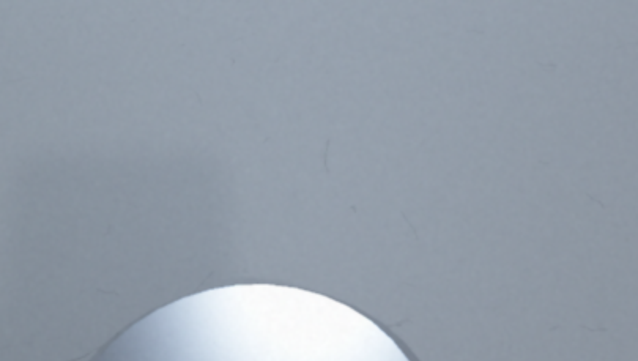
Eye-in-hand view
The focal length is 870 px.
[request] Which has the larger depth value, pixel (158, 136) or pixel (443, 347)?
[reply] Pixel (158, 136) is more distant.
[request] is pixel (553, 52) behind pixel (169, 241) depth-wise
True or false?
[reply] True.
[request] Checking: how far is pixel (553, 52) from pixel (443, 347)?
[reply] Roughly 14.1 centimetres.
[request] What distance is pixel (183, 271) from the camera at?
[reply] Estimated at 25.4 centimetres.
